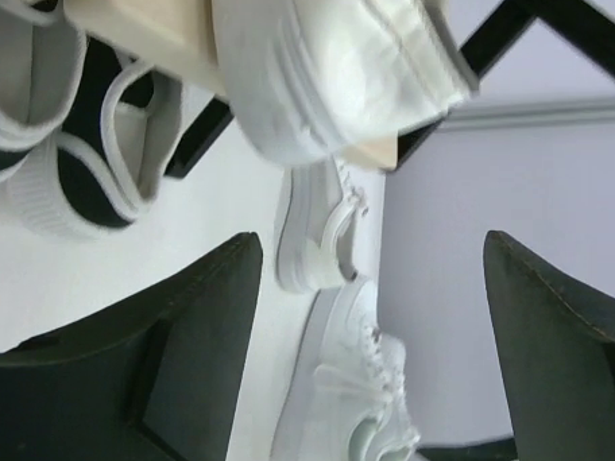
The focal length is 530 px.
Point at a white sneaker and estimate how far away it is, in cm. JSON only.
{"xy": [323, 206], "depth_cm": 62.8}
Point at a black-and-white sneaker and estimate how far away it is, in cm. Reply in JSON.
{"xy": [88, 182], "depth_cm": 30.1}
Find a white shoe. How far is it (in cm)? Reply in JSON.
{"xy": [394, 442], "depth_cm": 67.0}
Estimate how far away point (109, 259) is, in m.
0.42
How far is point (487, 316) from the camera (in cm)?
86.3
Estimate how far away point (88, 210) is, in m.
0.31
